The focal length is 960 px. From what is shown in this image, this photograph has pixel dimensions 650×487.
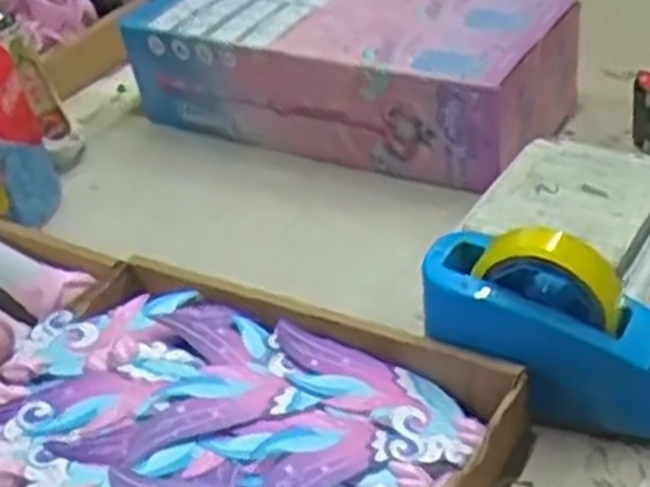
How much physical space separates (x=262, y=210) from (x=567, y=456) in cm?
37.4

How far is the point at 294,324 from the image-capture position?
67.3 cm

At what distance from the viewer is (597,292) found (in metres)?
0.584

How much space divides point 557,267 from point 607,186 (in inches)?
6.30

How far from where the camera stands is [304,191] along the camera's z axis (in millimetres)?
893

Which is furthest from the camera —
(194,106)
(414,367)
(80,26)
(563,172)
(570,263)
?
(80,26)

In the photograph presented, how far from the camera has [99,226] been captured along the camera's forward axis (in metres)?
0.930

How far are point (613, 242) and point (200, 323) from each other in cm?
29.9

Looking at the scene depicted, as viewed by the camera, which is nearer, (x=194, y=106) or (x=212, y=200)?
(x=212, y=200)

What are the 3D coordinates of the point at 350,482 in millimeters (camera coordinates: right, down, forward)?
(15, 141, 557)

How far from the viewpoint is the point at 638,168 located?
0.724 metres

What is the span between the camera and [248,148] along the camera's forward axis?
0.968 metres

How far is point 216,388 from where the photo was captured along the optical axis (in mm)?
616

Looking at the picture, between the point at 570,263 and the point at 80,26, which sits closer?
the point at 570,263

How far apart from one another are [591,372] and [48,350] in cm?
37.2

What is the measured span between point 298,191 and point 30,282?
0.244 metres

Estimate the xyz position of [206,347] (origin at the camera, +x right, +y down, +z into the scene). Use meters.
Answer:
(-0.080, 0.073, 0.673)

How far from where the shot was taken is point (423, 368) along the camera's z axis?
63.8cm

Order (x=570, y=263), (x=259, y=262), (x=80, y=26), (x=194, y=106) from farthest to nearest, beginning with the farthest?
(x=80, y=26), (x=194, y=106), (x=259, y=262), (x=570, y=263)

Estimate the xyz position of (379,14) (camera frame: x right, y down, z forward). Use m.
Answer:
(0.055, -0.219, 0.936)

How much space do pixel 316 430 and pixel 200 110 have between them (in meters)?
0.503

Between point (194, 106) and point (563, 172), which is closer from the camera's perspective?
point (563, 172)

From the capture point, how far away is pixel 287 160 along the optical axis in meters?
0.944
